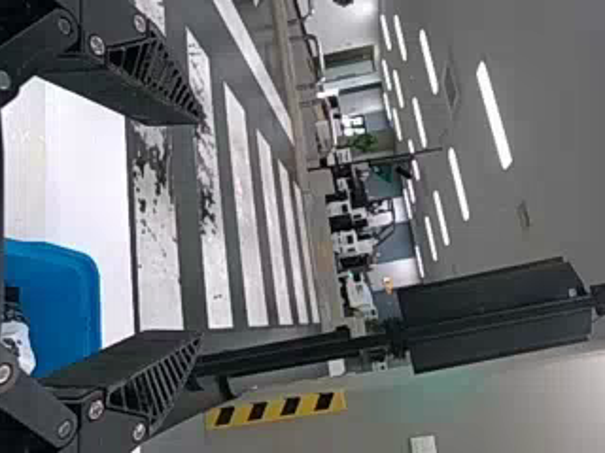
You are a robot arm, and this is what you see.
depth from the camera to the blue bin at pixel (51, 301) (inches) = 17.2
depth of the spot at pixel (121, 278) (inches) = 25.6
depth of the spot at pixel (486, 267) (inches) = 238.2
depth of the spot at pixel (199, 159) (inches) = 117.5
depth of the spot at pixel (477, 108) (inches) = 203.3
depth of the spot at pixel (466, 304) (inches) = 60.9
